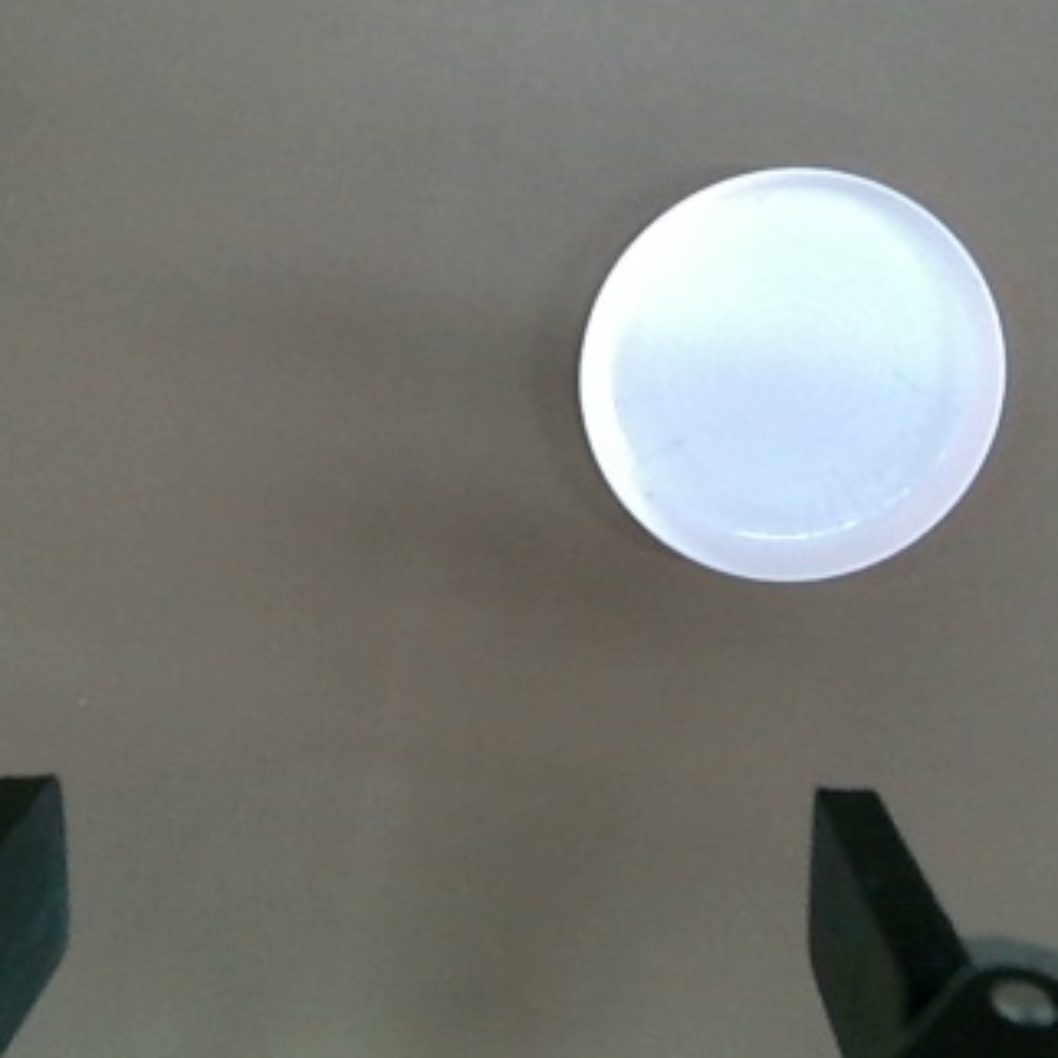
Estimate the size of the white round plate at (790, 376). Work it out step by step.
Real span ~ 18.7 cm
Edge pixels: (579, 376), (1007, 376)
Apparent span = 1007 - 579 = 428 px
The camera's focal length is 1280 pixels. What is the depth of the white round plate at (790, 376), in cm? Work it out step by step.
Depth = focal length * real span / apparent span = 1280 * 18.7 / 428 = 55.9 cm
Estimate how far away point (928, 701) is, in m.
0.60
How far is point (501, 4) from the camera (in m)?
0.55
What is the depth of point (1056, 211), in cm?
55.5
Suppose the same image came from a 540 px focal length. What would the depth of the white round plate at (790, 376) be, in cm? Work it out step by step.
Depth = focal length * real span / apparent span = 540 * 18.7 / 428 = 23.6 cm
